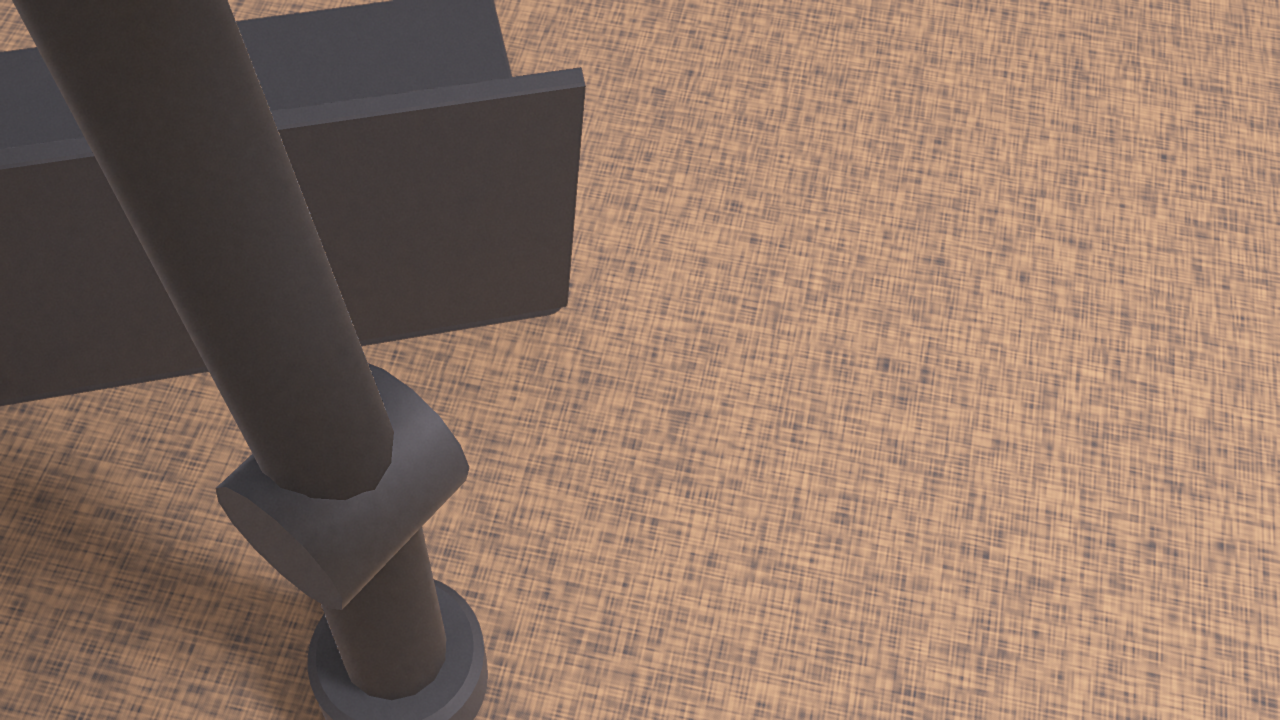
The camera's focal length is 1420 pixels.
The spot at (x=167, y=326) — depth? 63.0 centimetres.
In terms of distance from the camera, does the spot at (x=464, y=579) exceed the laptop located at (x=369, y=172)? Yes.
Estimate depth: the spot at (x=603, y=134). 78.1 centimetres.
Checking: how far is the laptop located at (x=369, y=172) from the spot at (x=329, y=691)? 20.6 centimetres.
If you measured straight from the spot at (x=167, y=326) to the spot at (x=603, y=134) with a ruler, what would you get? 26.6 centimetres.
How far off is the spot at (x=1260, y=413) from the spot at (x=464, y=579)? 39.3 centimetres.
